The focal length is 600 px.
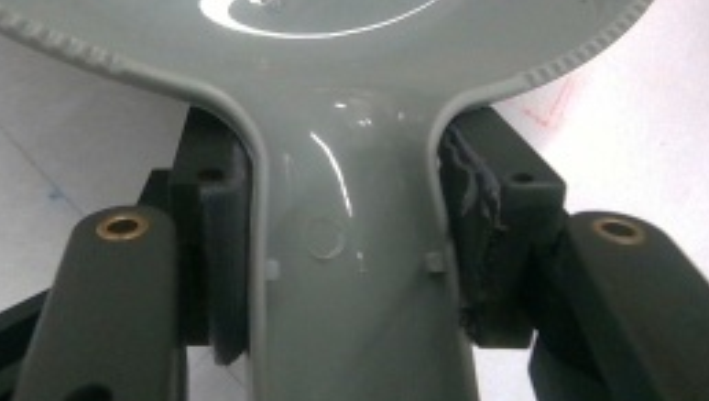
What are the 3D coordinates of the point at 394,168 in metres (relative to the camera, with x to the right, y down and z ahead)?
(0.006, -0.005, 0.095)

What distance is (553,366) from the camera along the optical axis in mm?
81

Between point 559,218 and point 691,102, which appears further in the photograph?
point 691,102

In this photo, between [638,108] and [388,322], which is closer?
[388,322]

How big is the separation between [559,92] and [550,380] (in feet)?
0.41

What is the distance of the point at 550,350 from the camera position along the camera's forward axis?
82mm

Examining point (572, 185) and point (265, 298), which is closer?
point (265, 298)

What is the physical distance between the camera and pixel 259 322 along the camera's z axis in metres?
0.08

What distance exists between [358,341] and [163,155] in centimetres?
8.1

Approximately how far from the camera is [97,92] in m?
0.14

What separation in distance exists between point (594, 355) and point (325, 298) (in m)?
0.04

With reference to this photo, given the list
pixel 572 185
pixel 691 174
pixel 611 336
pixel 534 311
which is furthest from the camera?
pixel 691 174

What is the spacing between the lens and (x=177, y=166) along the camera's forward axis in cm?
8.0

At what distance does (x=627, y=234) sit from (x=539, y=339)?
0.059 feet

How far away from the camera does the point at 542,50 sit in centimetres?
10.7

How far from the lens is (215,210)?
0.249 feet

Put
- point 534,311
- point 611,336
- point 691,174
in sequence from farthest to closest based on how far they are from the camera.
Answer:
point 691,174
point 534,311
point 611,336

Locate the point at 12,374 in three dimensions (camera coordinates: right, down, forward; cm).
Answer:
(-3.9, 2.0, 6.4)

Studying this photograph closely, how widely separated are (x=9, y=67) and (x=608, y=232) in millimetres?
133

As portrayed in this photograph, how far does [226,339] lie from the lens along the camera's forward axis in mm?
83

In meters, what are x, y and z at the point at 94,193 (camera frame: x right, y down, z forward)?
(-0.061, -0.002, 0.133)

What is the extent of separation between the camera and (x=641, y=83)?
20.1cm
